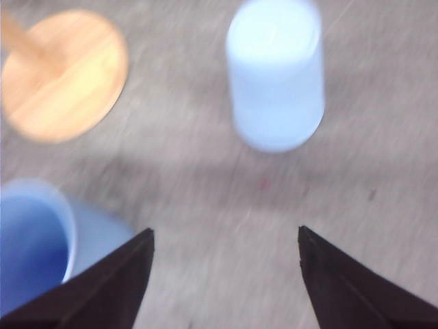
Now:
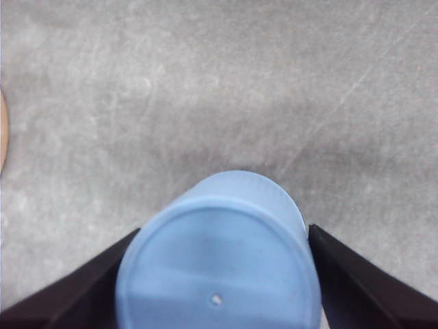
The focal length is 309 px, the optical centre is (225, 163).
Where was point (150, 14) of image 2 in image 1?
out of view
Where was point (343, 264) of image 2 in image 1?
on the gripper
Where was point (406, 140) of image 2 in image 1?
[381, 37]
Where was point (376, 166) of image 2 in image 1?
[363, 54]
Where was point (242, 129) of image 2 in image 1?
hidden
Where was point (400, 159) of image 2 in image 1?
[378, 48]
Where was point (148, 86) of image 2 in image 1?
[213, 28]
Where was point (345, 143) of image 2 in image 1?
[342, 43]
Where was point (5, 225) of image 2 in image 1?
[125, 119]
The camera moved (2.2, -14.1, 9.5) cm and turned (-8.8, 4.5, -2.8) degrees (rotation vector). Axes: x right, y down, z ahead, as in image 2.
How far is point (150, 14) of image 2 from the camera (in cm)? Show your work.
Same point in image 1: out of view, so can't triangulate
Depth ≈ 20.9 cm
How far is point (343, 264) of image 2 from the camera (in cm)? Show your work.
Same point in image 1: it moves with the camera, so can't triangulate
Depth ≈ 9.3 cm
